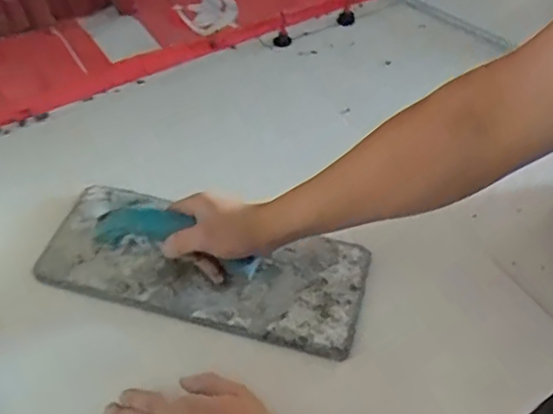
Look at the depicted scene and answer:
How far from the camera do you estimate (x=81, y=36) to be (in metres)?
0.943

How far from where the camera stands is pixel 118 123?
2.883 ft

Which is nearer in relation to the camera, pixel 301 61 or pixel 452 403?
pixel 452 403

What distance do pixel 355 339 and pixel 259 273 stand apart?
12.4cm

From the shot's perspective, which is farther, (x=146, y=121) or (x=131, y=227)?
(x=146, y=121)

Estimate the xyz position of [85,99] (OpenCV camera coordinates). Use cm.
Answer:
(-27.7, -15.6, 84.5)

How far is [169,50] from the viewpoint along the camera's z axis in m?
0.887

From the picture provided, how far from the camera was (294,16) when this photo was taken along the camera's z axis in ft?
3.159

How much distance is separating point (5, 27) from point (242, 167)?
51.3cm

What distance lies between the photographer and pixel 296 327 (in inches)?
23.03

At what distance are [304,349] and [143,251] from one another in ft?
0.697

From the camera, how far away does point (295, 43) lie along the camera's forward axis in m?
0.927

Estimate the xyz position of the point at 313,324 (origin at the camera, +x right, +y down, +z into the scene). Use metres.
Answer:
(0.038, 0.119, 0.587)

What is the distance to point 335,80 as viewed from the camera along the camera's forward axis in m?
0.923

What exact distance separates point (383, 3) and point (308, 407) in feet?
2.308

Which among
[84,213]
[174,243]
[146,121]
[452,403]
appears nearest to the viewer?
[452,403]

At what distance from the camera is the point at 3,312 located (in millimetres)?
735

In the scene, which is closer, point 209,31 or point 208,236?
point 208,236

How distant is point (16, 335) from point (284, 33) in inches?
23.63

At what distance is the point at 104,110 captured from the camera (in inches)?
33.86

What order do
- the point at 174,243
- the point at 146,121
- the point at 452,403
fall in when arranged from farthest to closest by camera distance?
the point at 146,121, the point at 174,243, the point at 452,403

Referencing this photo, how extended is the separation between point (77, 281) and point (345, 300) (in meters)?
0.282

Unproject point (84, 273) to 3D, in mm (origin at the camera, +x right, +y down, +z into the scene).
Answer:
(-204, 71, 621)
